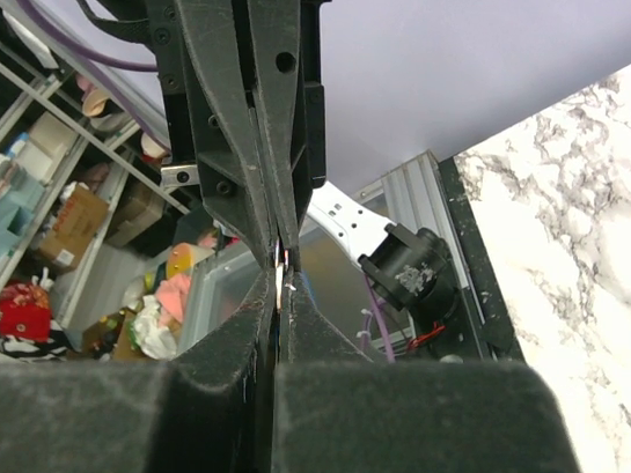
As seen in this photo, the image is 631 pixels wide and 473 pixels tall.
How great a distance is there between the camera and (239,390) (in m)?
0.058

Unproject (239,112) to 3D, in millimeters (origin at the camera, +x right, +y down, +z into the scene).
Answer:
(-28, -45, 162)

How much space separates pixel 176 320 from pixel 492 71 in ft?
5.559

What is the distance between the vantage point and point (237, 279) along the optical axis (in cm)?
91.7

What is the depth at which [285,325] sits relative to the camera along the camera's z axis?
9.9 cm

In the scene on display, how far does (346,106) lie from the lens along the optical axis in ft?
2.324

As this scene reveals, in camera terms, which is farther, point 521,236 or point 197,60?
point 521,236

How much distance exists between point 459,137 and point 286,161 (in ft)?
2.154

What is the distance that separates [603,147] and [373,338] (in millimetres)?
384

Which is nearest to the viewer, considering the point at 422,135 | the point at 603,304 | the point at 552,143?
the point at 603,304

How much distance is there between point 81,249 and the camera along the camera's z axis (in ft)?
7.061

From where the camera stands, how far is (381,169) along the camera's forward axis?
80.7 centimetres

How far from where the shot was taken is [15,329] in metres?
1.713

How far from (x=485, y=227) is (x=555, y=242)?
0.308ft

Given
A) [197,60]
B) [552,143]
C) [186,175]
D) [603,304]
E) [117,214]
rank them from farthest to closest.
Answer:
[117,214], [552,143], [603,304], [186,175], [197,60]

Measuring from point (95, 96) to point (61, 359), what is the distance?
3.917 feet

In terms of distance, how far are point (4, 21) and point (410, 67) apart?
2.320 meters

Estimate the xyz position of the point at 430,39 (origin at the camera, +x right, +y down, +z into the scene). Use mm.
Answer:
(159, -274, 626)

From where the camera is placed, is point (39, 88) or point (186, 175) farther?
point (39, 88)

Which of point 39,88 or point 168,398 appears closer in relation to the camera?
point 168,398

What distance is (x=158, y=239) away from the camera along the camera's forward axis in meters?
2.893

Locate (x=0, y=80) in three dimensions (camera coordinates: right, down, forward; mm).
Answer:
(-1613, -799, 2225)

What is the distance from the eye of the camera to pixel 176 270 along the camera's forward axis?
2.274 meters
